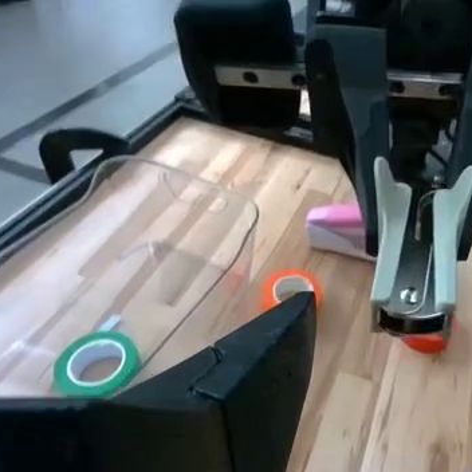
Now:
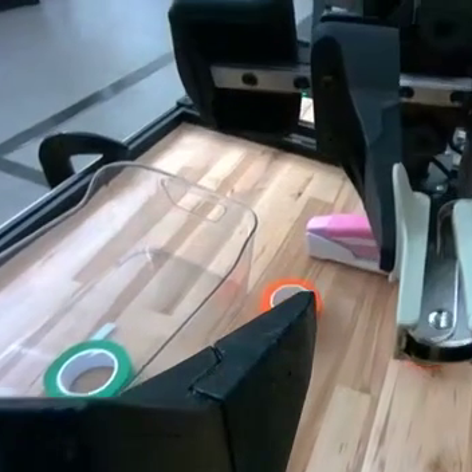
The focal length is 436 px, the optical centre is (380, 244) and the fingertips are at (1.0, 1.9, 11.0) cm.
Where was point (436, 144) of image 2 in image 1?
[429, 135]
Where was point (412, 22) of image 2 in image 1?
[399, 21]
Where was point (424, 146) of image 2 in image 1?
[417, 138]
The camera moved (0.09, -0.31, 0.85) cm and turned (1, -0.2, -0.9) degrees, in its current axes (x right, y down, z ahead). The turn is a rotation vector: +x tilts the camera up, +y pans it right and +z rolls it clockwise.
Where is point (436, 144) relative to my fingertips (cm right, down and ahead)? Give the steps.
Same point in image 1: (429, 135)
Lens distortion: small
Corrected for the turn = (429, 135) rotated by (-1, 0.2, 0.9) degrees = (432, 144)
Parallax in x = 432 - 436 = -4 px, too small to triangulate
Depth by eye ~ 19.7 cm
Right of the camera = (x - centre x) * depth / focal length = (436 - 380) * 19.7 / 436 = 2.5 cm
Down from the camera = (y - centre y) * depth / focal length = (144 - 244) * 19.7 / 436 = -4.5 cm
From the fingertips = (right, down, depth) - fingertips = (2.5, -4.5, 19.7) - (1.0, 1.9, 11.0) = (1.5, -6.4, 8.7) cm
Between the fingers? no
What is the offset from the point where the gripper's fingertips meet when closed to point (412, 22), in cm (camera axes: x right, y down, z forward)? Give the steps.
Same point in image 1: (399, 21)
Lens distortion: small
Corrected for the turn = (399, 21) rotated by (-1, 0.2, 0.9) degrees = (404, 31)
Parallax in y = 31 - 22 = 9 px, too small to triangulate
Depth by eye ~ 16.1 cm
Right of the camera = (x - centre x) * depth / focal length = (412 - 380) * 16.1 / 436 = 1.2 cm
Down from the camera = (y - centre y) * depth / focal length = (22 - 244) * 16.1 / 436 = -8.2 cm
From the fingertips = (right, down, depth) - fingertips = (1.2, -8.2, 16.1) - (1.0, 1.9, 11.0) = (0.2, -10.1, 5.1) cm
Between the fingers? no
